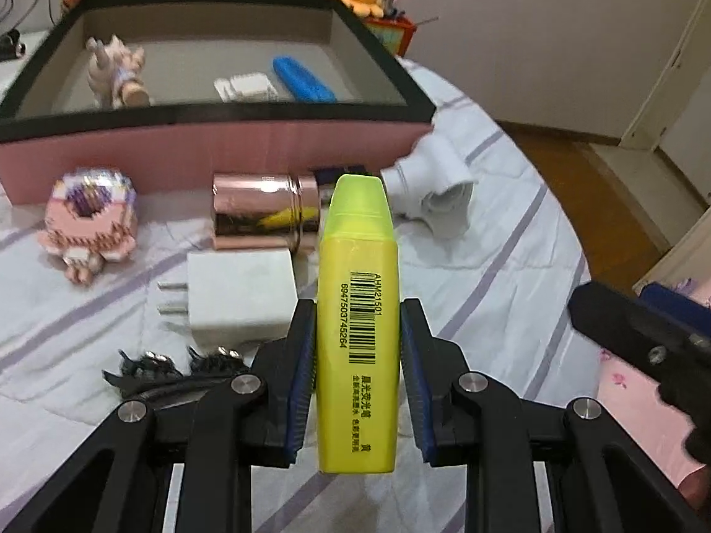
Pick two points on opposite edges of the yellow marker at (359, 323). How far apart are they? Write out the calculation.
True span ≈ 2.4 cm
Edge pixels: (317, 323), (398, 323)
Span in the image = 398 − 317 = 81 px
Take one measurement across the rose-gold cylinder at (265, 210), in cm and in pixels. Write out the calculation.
True span ≈ 3.5 cm
Edge pixels: (264, 247), (267, 175)
Span in the image = √((267 − 264)² + (247 − 175)²) = 72 px
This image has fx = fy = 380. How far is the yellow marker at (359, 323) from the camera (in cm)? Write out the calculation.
Distance = focal length × true span / span in the image = 380 × 2.4 / 81 = 11.3 cm
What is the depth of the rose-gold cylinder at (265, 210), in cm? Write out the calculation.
Distance = focal length × true span / span in the image = 380 × 3.5 / 72 = 18.5 cm
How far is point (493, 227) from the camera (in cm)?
26.2
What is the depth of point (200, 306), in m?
0.151
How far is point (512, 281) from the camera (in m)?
0.230
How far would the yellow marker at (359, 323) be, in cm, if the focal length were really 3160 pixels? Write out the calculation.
Distance = focal length × true span / span in the image = 3160 × 2.4 / 81 = 93.6 cm
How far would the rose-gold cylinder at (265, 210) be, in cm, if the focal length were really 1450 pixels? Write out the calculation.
Distance = focal length × true span / span in the image = 1450 × 3.5 / 72 = 70.5 cm
